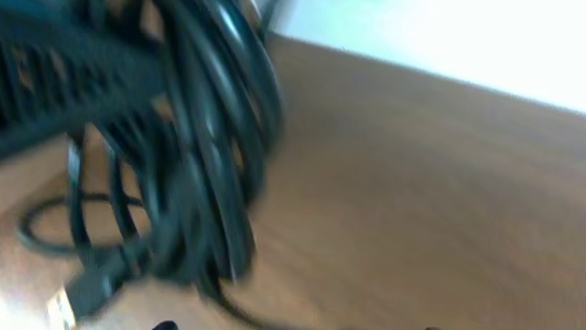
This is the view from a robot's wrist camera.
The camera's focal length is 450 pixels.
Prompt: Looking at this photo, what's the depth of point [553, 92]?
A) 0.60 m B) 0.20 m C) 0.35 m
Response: A

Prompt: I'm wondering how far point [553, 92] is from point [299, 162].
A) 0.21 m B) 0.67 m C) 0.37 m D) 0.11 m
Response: C

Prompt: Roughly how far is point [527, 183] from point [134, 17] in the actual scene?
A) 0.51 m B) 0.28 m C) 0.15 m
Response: A

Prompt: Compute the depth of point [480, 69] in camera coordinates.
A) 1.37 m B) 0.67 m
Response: B

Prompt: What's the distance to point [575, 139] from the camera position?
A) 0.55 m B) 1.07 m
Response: A

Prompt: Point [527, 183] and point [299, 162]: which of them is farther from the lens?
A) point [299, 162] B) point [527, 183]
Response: A

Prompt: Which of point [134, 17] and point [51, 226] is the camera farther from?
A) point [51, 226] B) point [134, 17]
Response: A

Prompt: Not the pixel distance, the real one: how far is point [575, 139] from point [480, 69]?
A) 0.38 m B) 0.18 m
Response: B

